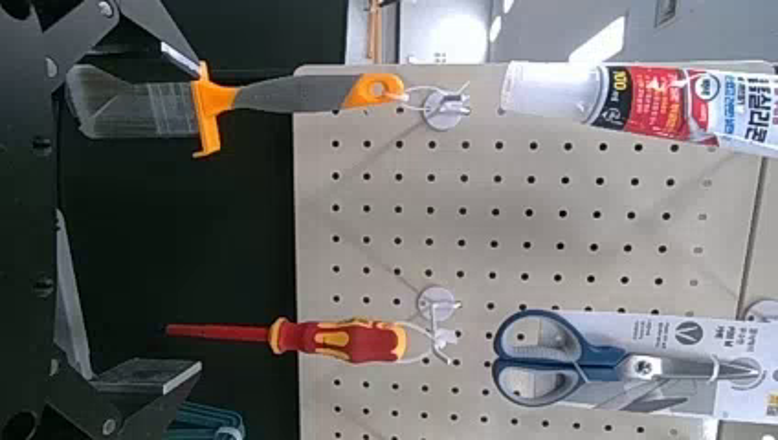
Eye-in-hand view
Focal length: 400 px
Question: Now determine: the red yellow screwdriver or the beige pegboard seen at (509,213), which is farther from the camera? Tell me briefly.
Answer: the beige pegboard

